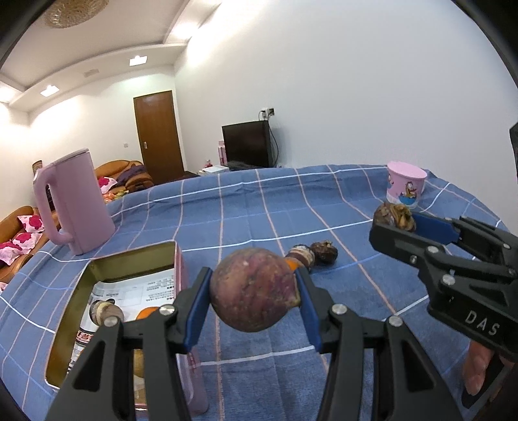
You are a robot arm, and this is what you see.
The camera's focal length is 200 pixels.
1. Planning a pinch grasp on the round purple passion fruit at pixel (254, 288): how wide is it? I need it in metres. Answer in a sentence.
Width-wise, the round purple passion fruit at pixel (254, 288) comes in at 0.046 m.
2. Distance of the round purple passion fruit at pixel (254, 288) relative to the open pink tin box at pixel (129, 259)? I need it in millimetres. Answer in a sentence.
The Euclidean distance from the open pink tin box at pixel (129, 259) to the round purple passion fruit at pixel (254, 288) measures 224 mm.
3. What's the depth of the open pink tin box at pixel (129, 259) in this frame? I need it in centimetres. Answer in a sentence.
The distance between the lens and the open pink tin box at pixel (129, 259) is 23.2 cm.
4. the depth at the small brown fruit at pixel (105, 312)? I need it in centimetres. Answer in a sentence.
The small brown fruit at pixel (105, 312) sits 15.0 cm from the camera.
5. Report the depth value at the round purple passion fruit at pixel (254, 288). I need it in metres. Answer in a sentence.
The z-distance from the camera to the round purple passion fruit at pixel (254, 288) is 0.090 m.
